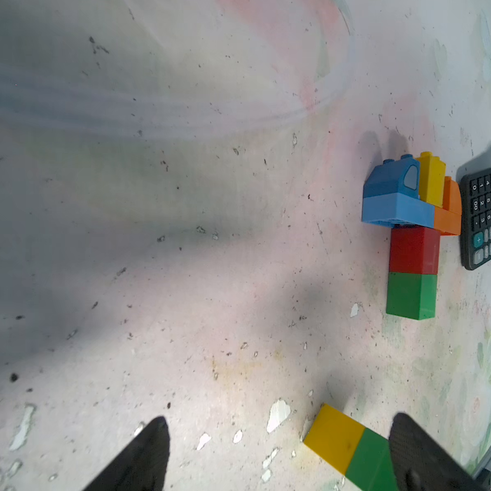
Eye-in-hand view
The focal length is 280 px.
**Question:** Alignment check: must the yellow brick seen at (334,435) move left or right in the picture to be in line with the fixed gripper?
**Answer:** left

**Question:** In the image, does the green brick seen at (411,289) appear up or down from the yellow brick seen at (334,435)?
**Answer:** up

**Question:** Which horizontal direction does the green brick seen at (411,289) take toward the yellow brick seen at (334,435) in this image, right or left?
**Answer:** left

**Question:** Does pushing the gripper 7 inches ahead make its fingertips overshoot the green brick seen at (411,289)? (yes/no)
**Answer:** Yes

